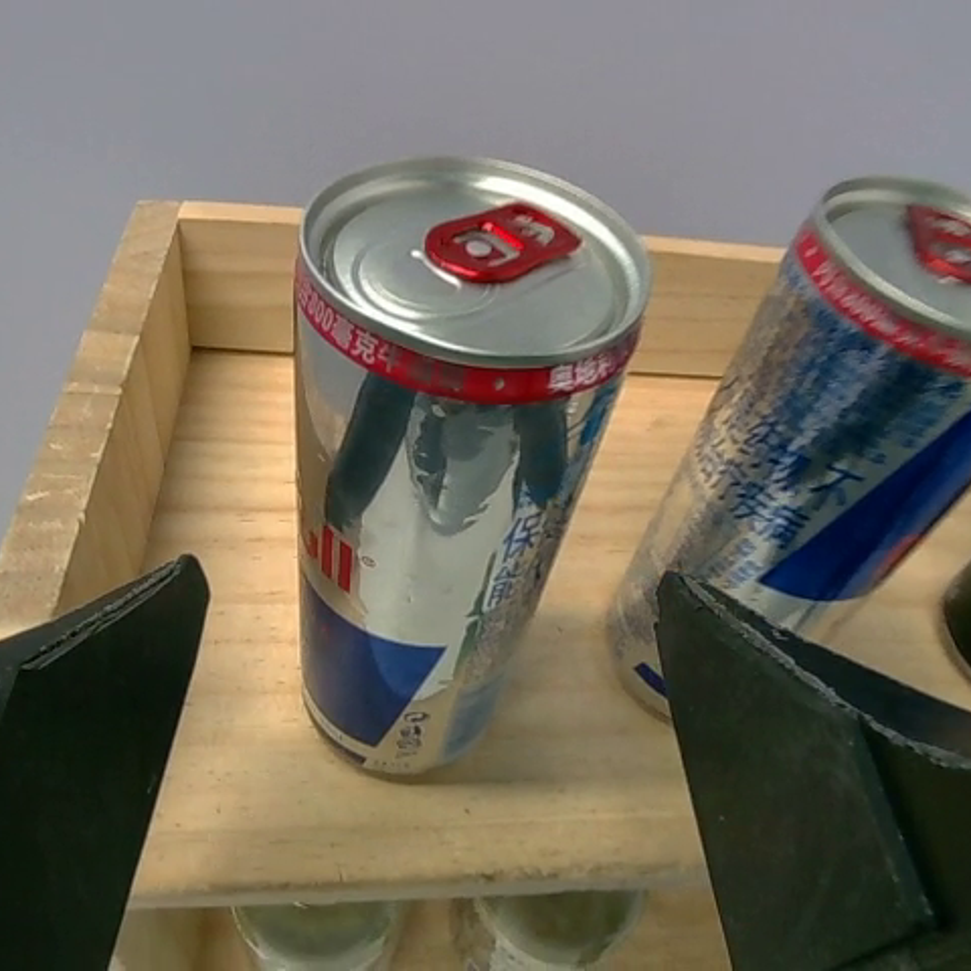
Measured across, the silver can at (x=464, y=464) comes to 5 cm.
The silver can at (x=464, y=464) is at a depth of 12 cm.
